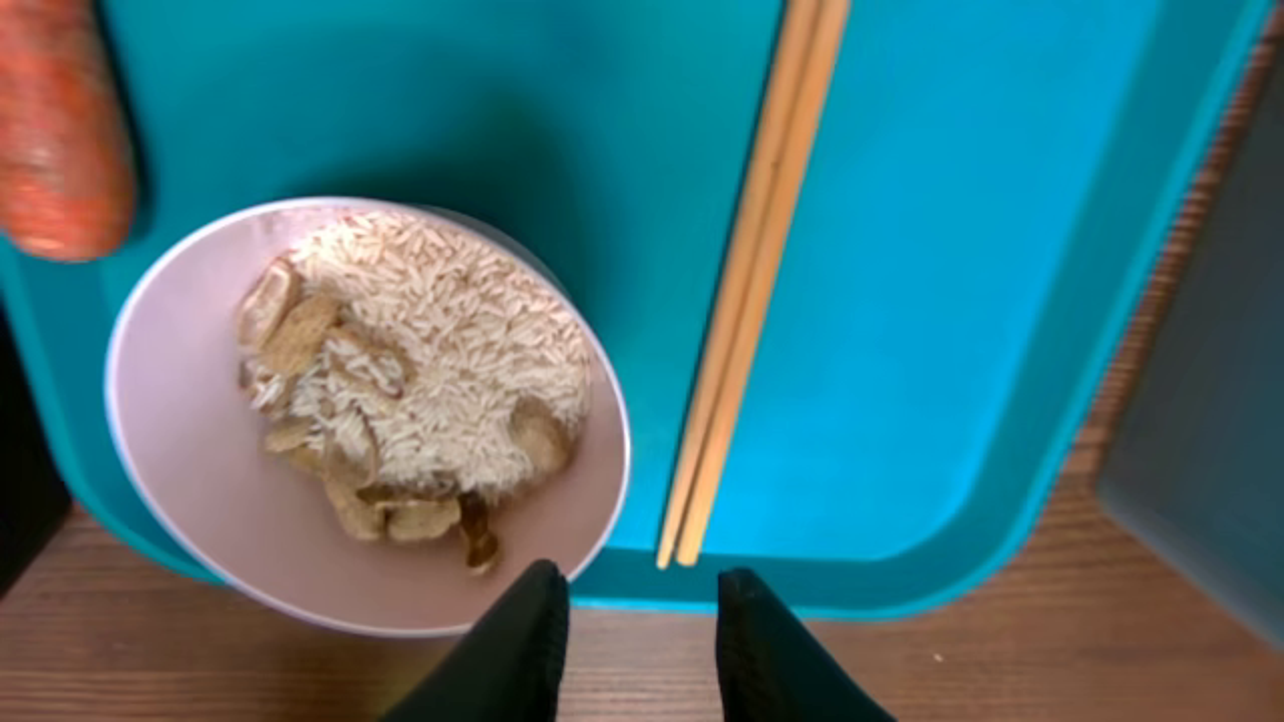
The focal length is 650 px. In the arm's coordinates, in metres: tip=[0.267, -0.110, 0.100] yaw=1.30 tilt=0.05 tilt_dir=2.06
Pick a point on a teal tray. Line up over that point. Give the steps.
Teal tray: at (550, 117)
Spot straight below the gripper: (628, 330)
Offset right in the picture ≈ -0.020 m
Offset up in the picture ≈ 0.059 m
Picture right, in the arm's axes = (cos(yaw), sin(yaw)) = (cos(1.30), sin(1.30)) = (0.267, 0.964)
Picture up, in the arm's axes = (-sin(yaw), cos(yaw)) = (-0.964, 0.267)
Move = offset right × picture right + offset up × picture up = -0.020 × (0.267, 0.964) + 0.059 × (-0.964, 0.267) = (-0.062, -0.004) m
Target = tip + move = (0.267, -0.110) + (-0.062, -0.004) = (0.205, -0.114) m
Distance to move = √((-0.062)² + (-0.004)²) = 0.062 m
Lined up before moving (within 0.02 m)? 0.062 ≥ 0.02, so no
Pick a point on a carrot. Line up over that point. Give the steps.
Carrot: at (69, 193)
Spot straight below the gripper: (628, 330)
Offset right in the picture ≈ -0.127 m
Offset up in the picture ≈ 0.043 m
Picture right, in the arm's axes = (cos(yaw), sin(yaw)) = (cos(1.30), sin(1.30)) = (0.267, 0.964)
Picture up, in the arm's axes = (-sin(yaw), cos(yaw)) = (-0.964, 0.267)
Move = offset right × picture right + offset up × picture up = -0.127 × (0.267, 0.964) + 0.043 × (-0.964, 0.267) = (-0.075, -0.111) m
Target = tip + move = (0.267, -0.110) + (-0.075, -0.111) = (0.192, -0.221) m
Distance to move = √((-0.075)² + (-0.111)²) = 0.134 m
Lined up before moving (within 0.02 m)? 0.134 ≥ 0.02, so no
